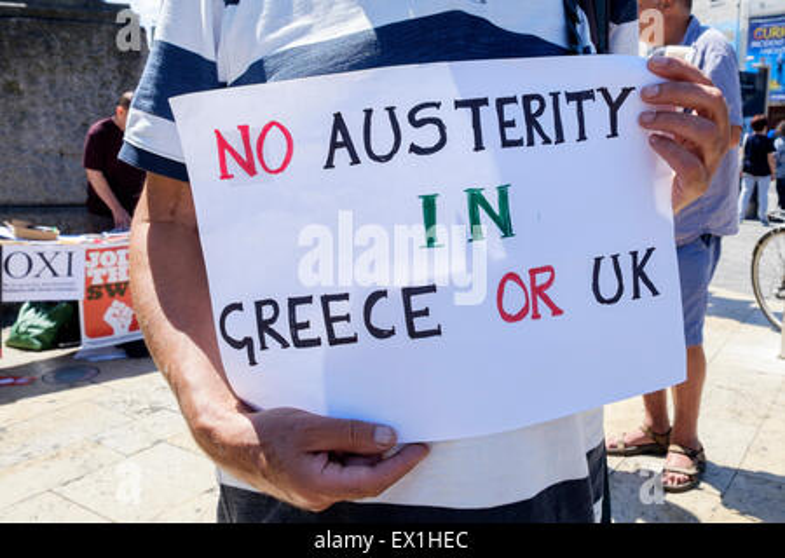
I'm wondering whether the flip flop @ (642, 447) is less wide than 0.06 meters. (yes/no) no
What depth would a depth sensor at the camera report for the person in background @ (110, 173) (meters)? approximately 4.90 meters
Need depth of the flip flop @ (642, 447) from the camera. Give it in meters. approximately 3.32 meters
